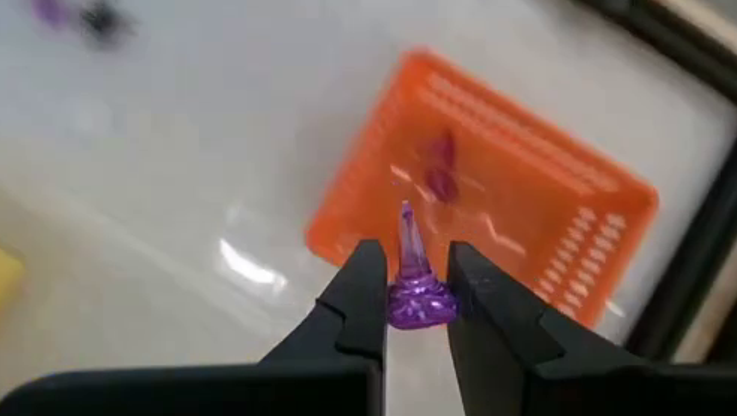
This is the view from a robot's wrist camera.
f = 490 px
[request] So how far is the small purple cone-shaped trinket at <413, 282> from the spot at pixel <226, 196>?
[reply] 216 mm.
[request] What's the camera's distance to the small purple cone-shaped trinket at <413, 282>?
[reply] 92 mm.
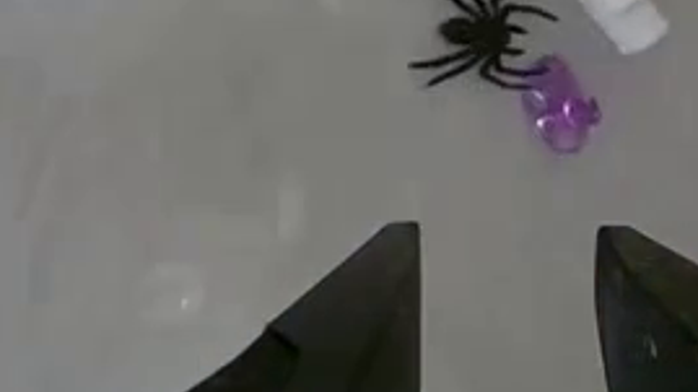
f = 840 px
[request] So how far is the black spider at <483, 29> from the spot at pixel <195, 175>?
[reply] 72 mm.
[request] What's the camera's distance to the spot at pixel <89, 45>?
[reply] 176 mm.
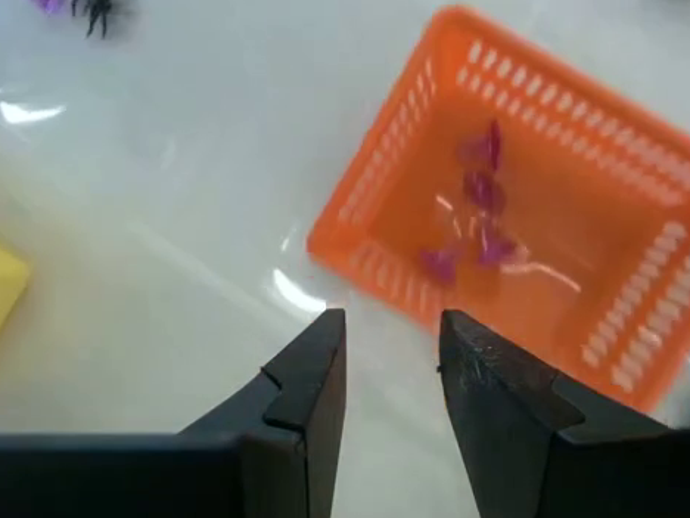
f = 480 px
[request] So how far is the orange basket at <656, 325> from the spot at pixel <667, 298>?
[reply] 13 mm.
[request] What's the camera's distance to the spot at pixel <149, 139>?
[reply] 252 mm.
